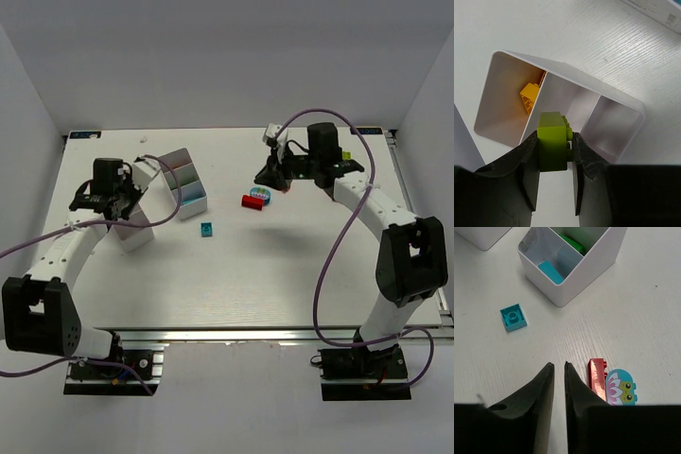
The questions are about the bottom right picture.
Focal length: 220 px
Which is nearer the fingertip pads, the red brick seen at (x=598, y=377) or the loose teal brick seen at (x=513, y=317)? That would be the red brick.
